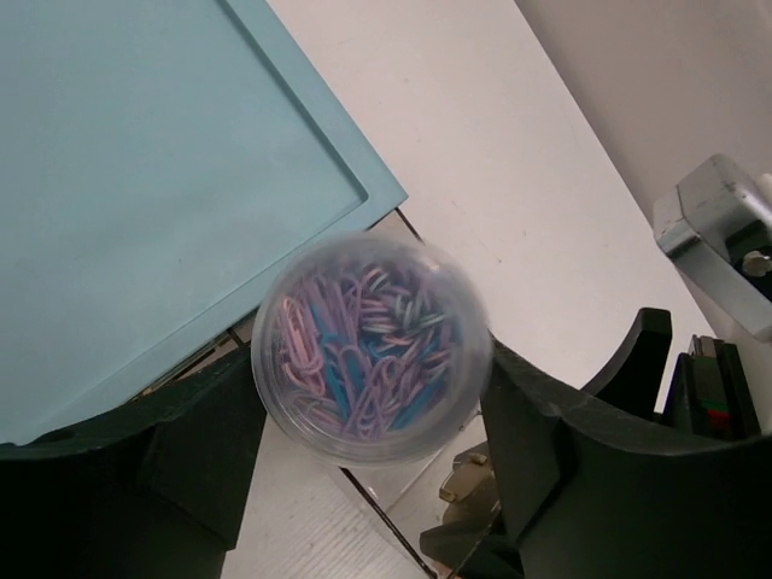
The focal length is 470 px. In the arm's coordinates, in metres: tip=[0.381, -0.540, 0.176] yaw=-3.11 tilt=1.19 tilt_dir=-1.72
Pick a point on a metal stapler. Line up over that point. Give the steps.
Metal stapler: at (712, 235)
Spot straight below the gripper: (370, 347)
Offset right in the picture ≈ 0.057 m
Offset up in the picture ≈ 0.019 m
Picture right, in the arm's axes = (cos(yaw), sin(yaw)) = (cos(-3.11), sin(-3.11)) = (-1.000, -0.032)
Picture up, in the arm's axes = (-sin(yaw), cos(yaw)) = (0.032, -1.000)
Move = offset right · picture right + offset up · picture up = 0.057 · (-1.000, -0.032) + 0.019 · (0.032, -1.000) = (-0.056, -0.021) m
Goal = tip + move = (0.381, -0.540) + (-0.056, -0.021) = (0.325, -0.561) m
Length of the move = √((-0.056)² + (-0.021)²) = 0.060 m
Already lined up (within 0.02 m)? 0.060 ≥ 0.02, so no
